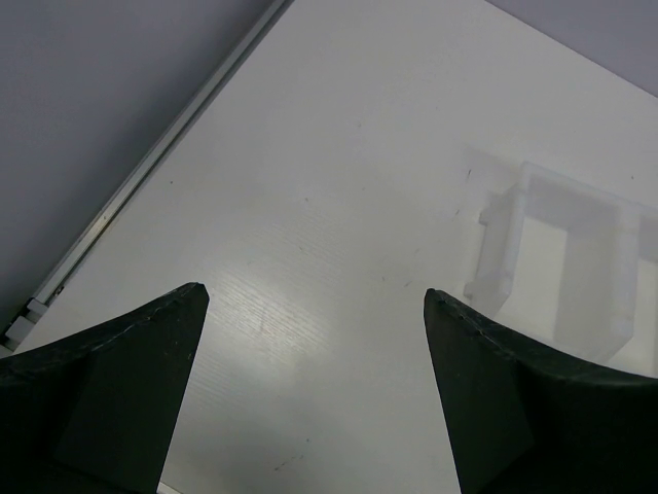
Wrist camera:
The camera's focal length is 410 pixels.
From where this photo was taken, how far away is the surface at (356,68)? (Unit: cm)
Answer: approx. 49.2 centimetres
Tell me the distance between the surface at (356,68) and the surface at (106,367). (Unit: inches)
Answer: approx. 19.0 inches
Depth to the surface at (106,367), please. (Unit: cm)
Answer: approx. 8.5 centimetres
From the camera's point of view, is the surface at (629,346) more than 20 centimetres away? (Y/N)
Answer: Y
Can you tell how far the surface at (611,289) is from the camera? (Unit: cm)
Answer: approx. 37.6 centimetres
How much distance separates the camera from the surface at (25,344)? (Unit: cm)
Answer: approx. 36.0 centimetres
